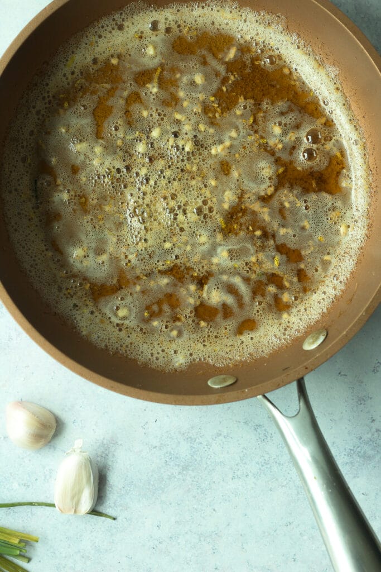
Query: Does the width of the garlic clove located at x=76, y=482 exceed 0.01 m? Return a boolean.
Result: true
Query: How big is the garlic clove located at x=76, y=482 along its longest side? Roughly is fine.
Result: 0.04 m
